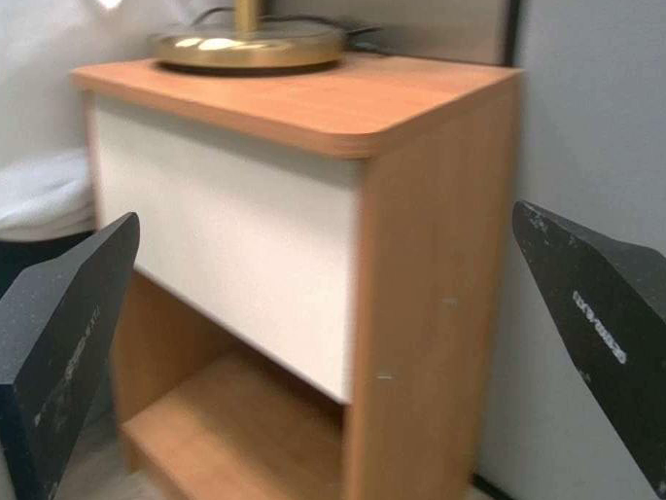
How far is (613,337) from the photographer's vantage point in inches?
3.84

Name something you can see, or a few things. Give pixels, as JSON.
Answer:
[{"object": "wooden nightstand", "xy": [278, 235]}]

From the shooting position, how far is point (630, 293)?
0.303 feet

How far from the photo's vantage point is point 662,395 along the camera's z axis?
0.284 ft

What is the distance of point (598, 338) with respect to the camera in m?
0.102

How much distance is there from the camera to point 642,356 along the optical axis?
91mm
